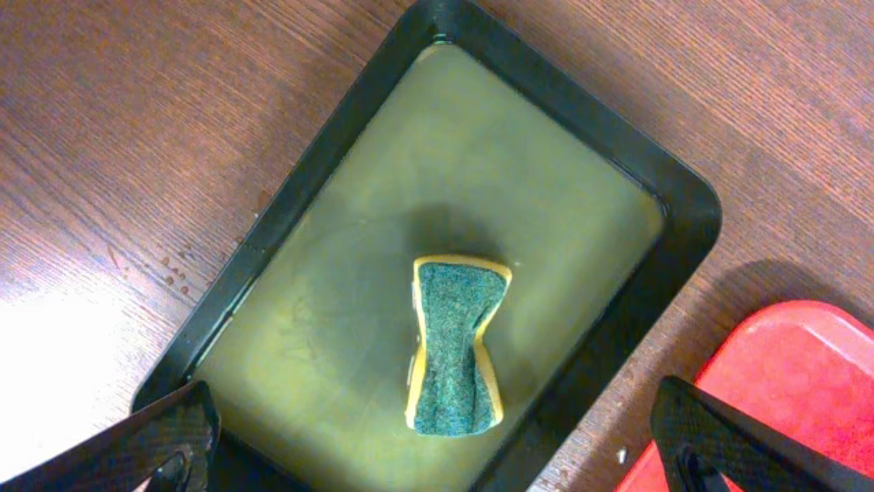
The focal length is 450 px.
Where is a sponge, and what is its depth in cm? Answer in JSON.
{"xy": [459, 340], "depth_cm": 22.7}
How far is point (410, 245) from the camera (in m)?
0.252
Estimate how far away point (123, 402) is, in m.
0.255
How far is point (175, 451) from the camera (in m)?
0.081
